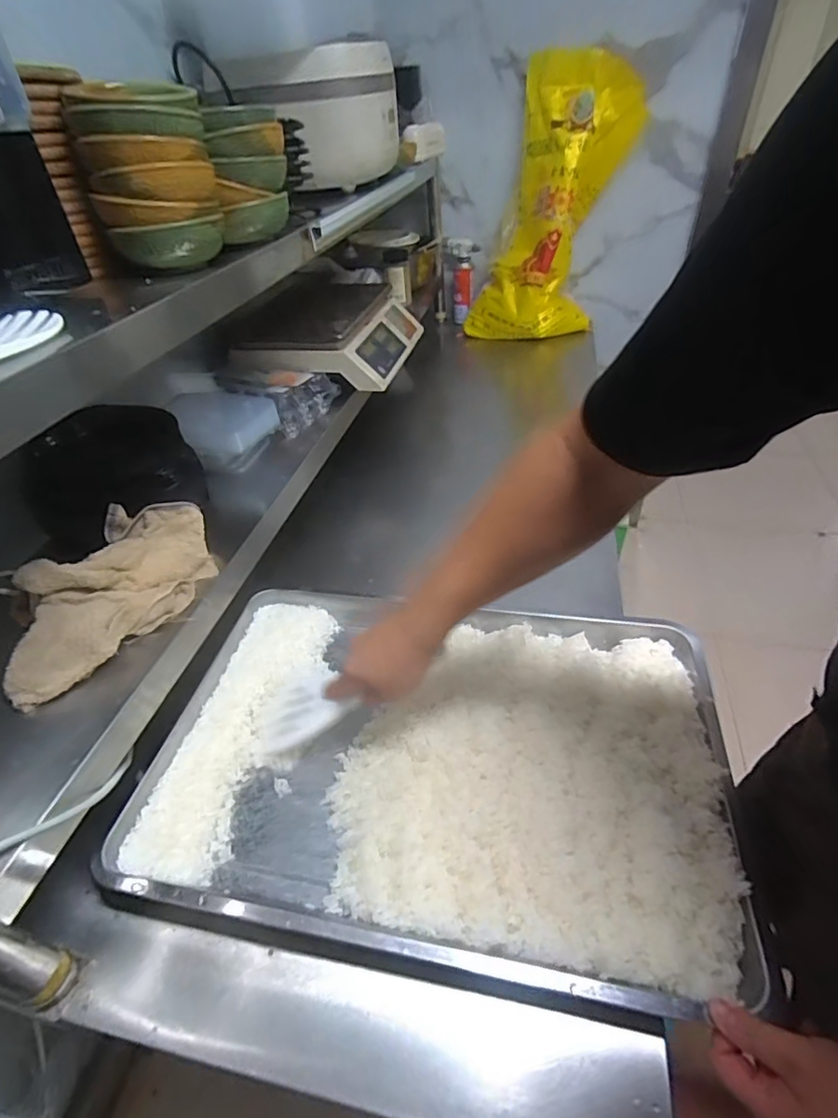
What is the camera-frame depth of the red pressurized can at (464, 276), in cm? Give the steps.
Edge pixels: (462, 238), (457, 325)
Physical size parallel to the image plane ≈ 27.4 cm
Apparent size = √((462 - 457)² + (325 - 238)²) = 87 px
Focal length ≈ 530 px
Depth = focal length × physical size / apparent size = 530 × 27.4 / 87 = 166.9 cm
